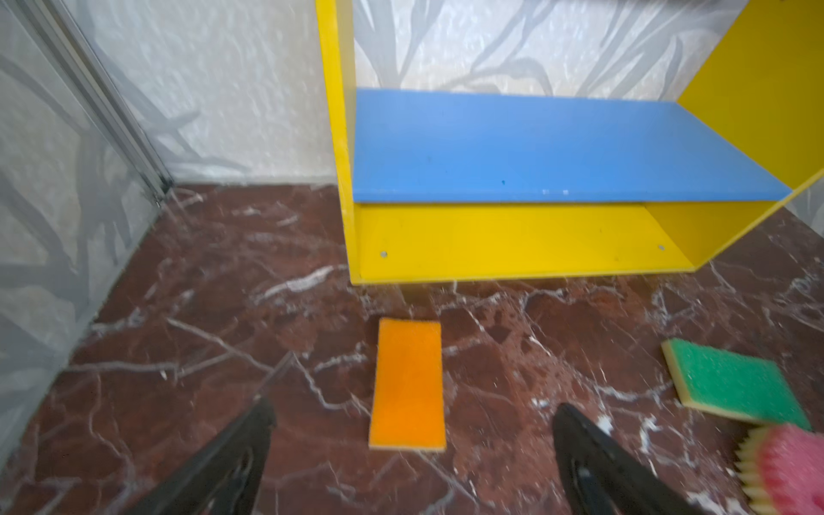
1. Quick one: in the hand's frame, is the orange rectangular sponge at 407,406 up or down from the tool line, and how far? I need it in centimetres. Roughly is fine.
15 down
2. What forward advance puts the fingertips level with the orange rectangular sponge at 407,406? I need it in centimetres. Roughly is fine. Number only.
12
